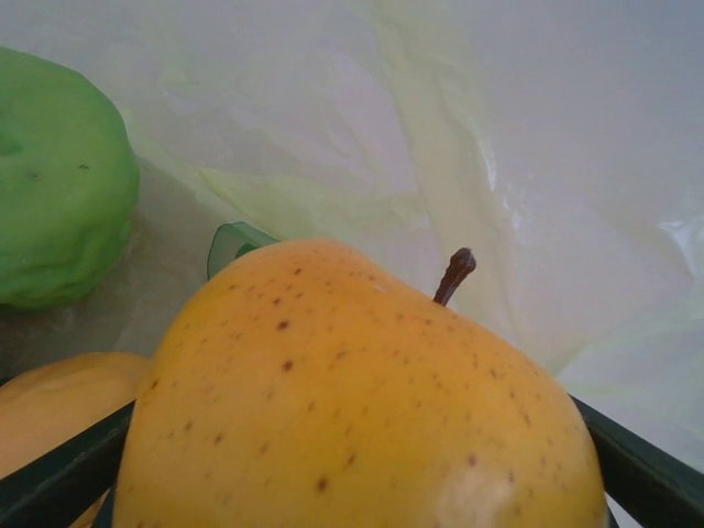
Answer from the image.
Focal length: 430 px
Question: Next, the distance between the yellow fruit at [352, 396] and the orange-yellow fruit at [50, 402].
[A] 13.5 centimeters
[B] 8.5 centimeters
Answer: B

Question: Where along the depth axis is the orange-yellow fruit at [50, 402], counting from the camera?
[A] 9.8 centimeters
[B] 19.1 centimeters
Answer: A

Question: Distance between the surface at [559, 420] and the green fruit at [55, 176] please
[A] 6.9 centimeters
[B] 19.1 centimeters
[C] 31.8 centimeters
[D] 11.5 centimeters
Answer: D

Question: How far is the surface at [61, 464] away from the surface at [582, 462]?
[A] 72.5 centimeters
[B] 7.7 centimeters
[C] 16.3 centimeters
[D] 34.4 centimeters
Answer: B

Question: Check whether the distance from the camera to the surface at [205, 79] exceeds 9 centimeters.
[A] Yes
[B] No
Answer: A

